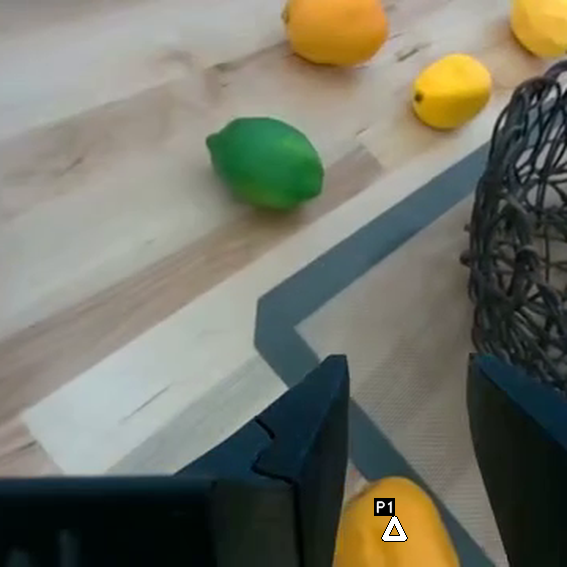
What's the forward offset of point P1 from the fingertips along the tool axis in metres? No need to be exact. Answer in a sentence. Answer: The remaining forward travel before the fingers are even with point P1 is 0.08m.
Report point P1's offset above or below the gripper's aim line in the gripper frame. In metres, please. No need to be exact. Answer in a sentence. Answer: In the gripper frame, the vertical correction needed to align with point P1 is 0.12m down.
